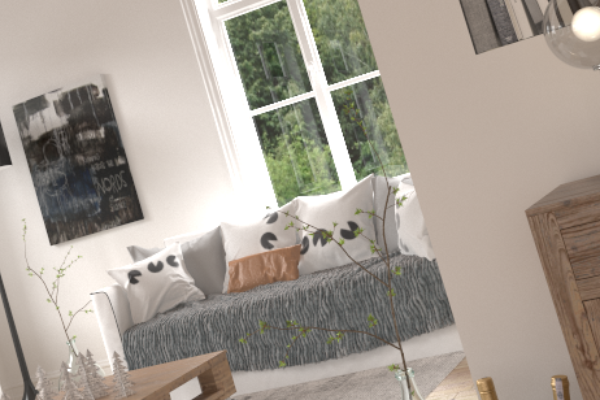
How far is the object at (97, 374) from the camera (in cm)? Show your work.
Edges: (85, 350), (109, 393)
True span ~ 20.1 cm
Span in the image = sqrt((109 - 85)**2 + (393 - 350)**2) = 49 px
Focal length ~ 1150 px
Depth = focal length * true span / span in the image = 1150 * 20.1 / 49 = 471.7 cm
